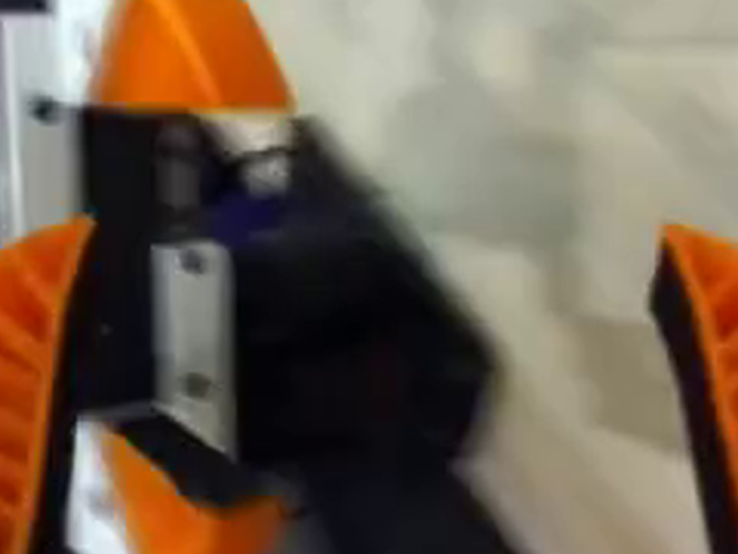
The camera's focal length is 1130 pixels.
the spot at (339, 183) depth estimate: 21.5 inches.
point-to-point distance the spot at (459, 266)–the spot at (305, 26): 6.6 inches.
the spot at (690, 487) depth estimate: 15.4 inches.
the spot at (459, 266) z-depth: 19.3 inches.
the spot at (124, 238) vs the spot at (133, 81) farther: The spot at (124, 238).
